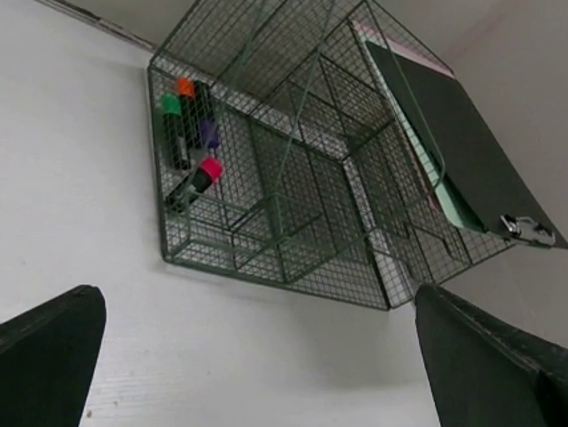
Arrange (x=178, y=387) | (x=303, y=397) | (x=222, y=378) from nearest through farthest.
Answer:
(x=178, y=387)
(x=222, y=378)
(x=303, y=397)

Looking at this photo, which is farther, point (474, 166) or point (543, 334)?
point (543, 334)

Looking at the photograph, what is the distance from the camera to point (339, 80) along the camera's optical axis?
0.892m

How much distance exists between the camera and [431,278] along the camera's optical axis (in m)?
0.900

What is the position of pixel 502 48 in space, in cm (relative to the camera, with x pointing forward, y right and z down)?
(87.9, 36.3, -27.4)

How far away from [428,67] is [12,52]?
532 mm

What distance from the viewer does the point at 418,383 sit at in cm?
73.7

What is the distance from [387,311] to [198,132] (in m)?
0.388

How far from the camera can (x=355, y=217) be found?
0.871 m

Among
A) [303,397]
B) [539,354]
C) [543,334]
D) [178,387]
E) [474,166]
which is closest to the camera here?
[539,354]

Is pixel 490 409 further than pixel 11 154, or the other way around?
pixel 11 154

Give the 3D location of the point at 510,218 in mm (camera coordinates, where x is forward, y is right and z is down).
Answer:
(573, 249, 6)

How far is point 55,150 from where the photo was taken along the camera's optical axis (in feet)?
1.676

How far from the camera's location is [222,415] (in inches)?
18.77

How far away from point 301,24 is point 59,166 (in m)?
0.446

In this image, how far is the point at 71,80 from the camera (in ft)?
1.911

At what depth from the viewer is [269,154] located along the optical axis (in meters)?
0.787

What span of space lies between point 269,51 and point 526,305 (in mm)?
554

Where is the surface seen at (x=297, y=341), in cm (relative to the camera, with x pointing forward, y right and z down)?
(60.7, 1.6, 15.0)

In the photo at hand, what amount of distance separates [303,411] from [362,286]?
261mm

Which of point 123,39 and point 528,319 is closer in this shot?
point 123,39

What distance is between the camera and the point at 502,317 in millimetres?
811

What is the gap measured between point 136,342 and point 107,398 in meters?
0.059
